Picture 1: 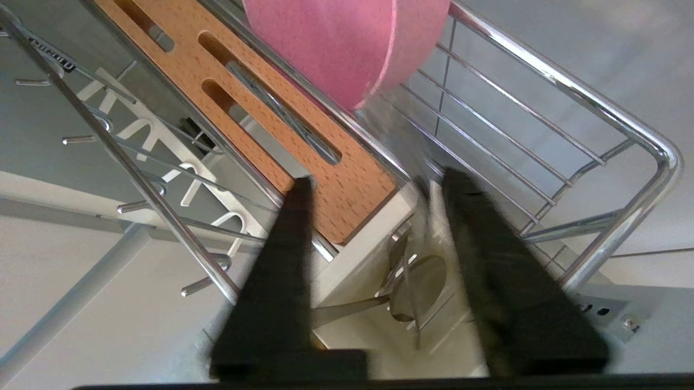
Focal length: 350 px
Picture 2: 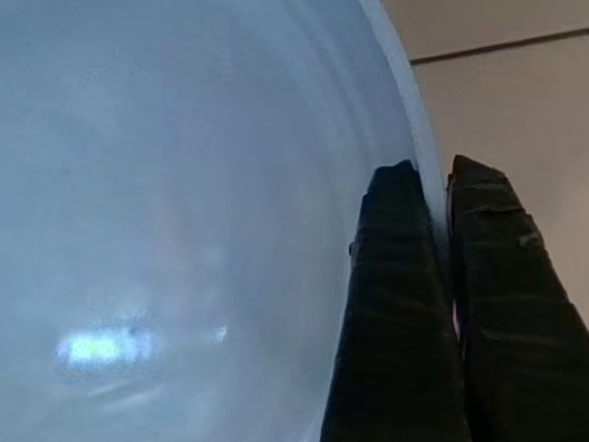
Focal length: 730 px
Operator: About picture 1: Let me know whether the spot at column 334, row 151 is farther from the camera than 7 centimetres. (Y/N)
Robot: Y.
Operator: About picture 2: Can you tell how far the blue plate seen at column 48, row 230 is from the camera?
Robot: Its depth is about 20.7 centimetres.
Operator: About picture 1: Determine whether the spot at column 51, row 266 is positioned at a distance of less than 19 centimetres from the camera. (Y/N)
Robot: N.
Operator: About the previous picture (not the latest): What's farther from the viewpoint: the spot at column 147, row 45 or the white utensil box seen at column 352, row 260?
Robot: The spot at column 147, row 45 is further away.
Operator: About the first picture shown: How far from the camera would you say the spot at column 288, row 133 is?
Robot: 17.6 centimetres or so.
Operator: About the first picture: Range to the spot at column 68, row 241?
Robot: Roughly 30.0 centimetres.
